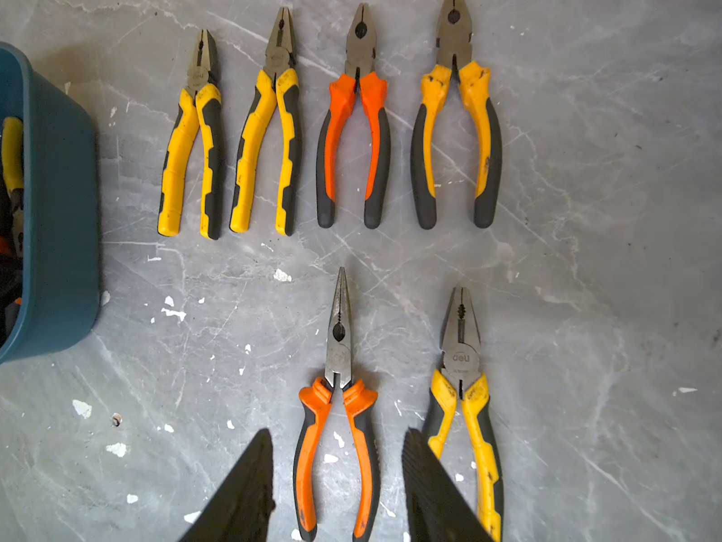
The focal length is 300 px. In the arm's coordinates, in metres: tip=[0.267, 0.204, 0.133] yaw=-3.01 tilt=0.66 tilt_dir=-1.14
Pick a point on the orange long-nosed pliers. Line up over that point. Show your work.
Orange long-nosed pliers: at (340, 357)
Going straight down, the gripper lands at: (371, 379)
Error right in the image ≈ -0.019 m
Error up in the image ≈ 0.015 m
Image right, in the arm's axes = (cos(yaw), sin(yaw)) = (cos(-3.01), sin(-3.01)) = (-0.991, -0.131)
Image up, in the arm's axes = (-sin(yaw), cos(yaw)) = (0.131, -0.991)
Move = error right * image right + error up * image up = -0.019 * (-0.991, -0.131) + 0.015 * (0.131, -0.991) = (0.021, -0.012) m
Goal = tip + move = (0.267, 0.204) + (0.021, -0.012) = (0.288, 0.192) m
Distance to move = sqrt(0.021^2 + (-0.012)^2) = 0.024 m
Already lined up (within 0.02 m)? 0.024 >= 0.02, so no
